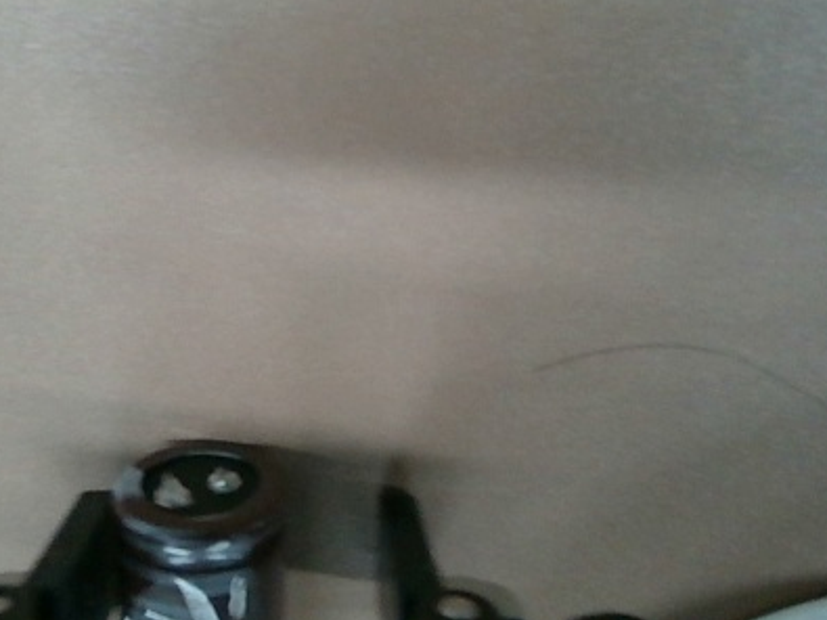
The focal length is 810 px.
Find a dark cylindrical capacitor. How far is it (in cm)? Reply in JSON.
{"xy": [197, 503], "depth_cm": 13.9}
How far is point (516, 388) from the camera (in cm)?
14.5
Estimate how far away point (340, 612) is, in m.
0.163
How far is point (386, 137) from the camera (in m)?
0.136
